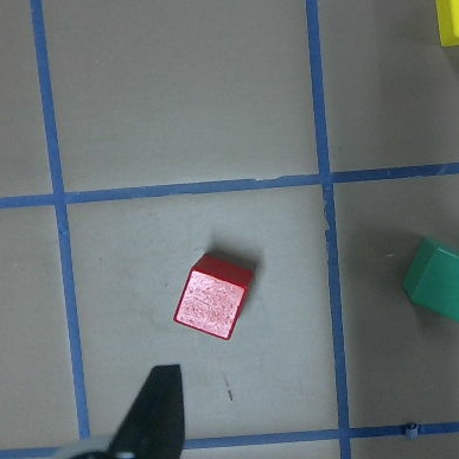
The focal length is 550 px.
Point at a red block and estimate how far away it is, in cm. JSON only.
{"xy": [214, 295], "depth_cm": 45.4}
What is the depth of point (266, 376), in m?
0.510
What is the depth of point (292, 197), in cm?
49.5
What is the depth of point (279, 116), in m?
0.488
